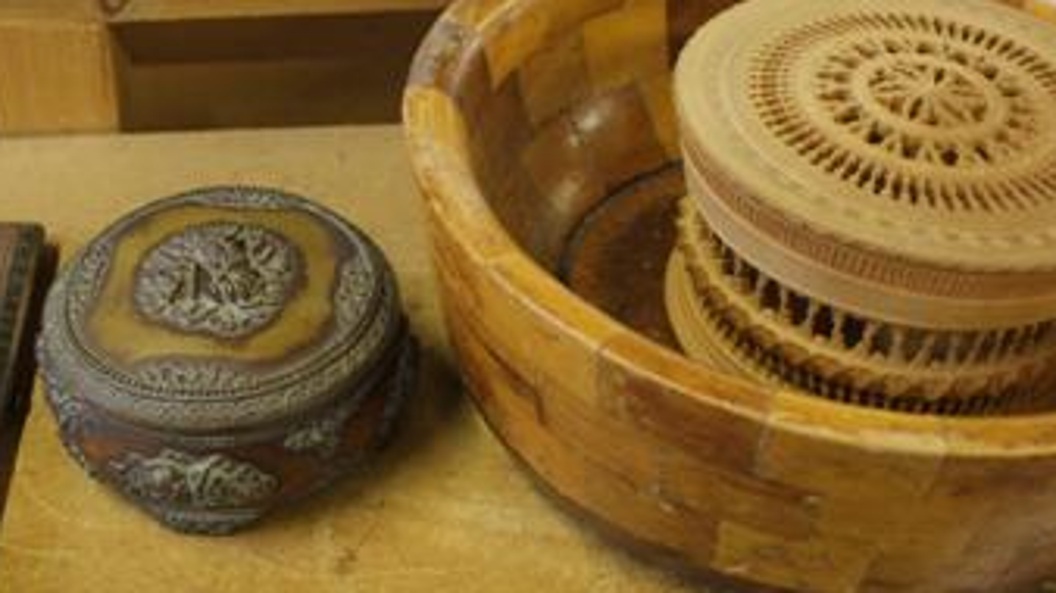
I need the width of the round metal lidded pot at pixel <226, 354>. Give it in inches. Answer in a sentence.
The width across the round metal lidded pot at pixel <226, 354> works out to 3.6 in.

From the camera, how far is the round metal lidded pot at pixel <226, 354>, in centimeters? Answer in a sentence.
Measured from the camera, the round metal lidded pot at pixel <226, 354> is 59.5 cm away.

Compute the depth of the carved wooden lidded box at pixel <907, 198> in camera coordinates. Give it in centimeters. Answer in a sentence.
The z-distance from the camera to the carved wooden lidded box at pixel <907, 198> is 56.6 cm.

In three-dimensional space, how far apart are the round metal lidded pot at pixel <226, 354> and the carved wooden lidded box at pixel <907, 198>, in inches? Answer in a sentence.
The actual distance between the round metal lidded pot at pixel <226, 354> and the carved wooden lidded box at pixel <907, 198> is close to 6.8 in.

